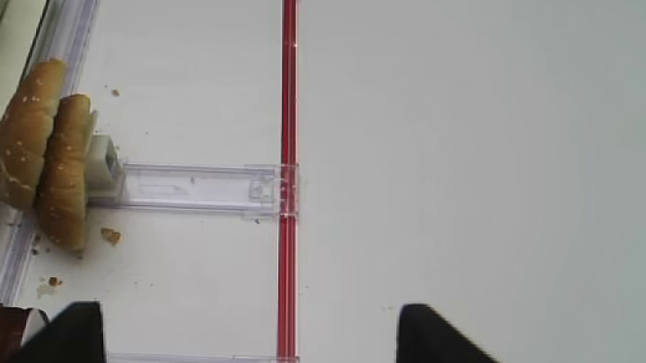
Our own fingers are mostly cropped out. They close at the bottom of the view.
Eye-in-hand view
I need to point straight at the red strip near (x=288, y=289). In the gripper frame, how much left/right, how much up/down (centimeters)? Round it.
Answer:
Right by 2 centimeters / down by 12 centimeters
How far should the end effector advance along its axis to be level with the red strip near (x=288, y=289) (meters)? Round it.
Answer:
Approximately 0.21 meters
